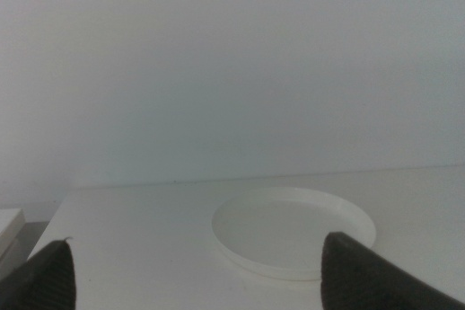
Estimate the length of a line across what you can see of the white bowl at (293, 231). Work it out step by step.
Real size ≈ 18.0 cm
Edges: (214, 234), (376, 234)
Apparent size = 376 − 214 = 162 px
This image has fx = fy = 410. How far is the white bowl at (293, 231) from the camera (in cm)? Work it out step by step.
Depth = focal length × real size ÷ apparent size = 410 × 18.0 ÷ 162 = 45.6 cm
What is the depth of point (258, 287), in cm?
39.9
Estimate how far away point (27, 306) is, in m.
0.09
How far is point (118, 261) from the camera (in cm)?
45.9
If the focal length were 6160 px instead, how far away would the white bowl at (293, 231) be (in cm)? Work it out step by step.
Depth = focal length × real size ÷ apparent size = 6160 × 18.0 ÷ 162 = 684.4 cm
